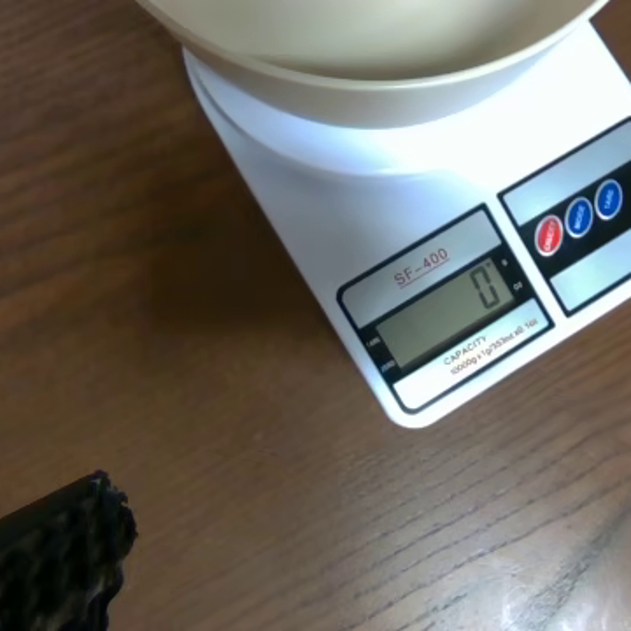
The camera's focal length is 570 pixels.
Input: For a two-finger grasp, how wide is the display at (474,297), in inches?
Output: 0.8 in
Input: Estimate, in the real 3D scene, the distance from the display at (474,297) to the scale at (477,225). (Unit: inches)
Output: 1.1 in
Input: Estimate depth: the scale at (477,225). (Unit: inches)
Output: 8.5 in
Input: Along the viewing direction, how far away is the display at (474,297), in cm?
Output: 21.7 cm
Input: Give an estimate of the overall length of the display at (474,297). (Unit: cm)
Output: 5.1 cm
